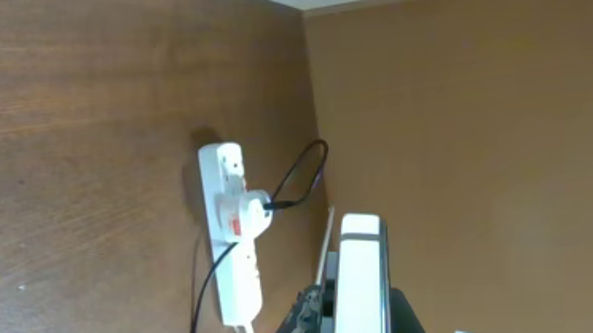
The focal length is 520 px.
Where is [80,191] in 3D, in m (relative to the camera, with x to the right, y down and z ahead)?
(-0.167, 0.019, 0.432)

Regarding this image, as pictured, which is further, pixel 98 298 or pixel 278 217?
pixel 278 217

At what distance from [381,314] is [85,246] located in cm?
40.1

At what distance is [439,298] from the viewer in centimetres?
93.2

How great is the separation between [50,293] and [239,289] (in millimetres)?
238

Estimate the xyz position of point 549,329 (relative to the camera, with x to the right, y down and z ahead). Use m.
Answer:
(0.436, 0.281, 0.861)

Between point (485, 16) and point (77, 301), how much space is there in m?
0.72

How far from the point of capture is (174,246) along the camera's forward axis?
537mm

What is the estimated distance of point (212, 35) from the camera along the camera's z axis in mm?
635

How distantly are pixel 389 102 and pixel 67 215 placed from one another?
61.6 cm

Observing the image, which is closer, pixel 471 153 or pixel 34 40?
pixel 34 40

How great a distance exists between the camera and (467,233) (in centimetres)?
89.2

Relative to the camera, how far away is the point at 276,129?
0.79 m

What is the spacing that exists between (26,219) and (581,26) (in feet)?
2.60

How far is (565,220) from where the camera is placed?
2.700 feet

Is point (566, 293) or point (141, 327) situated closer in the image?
point (141, 327)

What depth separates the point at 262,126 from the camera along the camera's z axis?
74.5 centimetres

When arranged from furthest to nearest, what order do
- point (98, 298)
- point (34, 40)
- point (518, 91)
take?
point (518, 91) → point (98, 298) → point (34, 40)

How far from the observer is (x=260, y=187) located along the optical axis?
72.5 cm

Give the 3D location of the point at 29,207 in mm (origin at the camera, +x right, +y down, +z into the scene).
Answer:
(-184, 28, 387)

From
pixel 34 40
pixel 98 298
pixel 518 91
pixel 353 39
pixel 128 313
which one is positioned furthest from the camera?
pixel 353 39

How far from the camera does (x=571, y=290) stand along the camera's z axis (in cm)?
83.6

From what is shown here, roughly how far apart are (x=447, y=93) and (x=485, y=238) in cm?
26.2
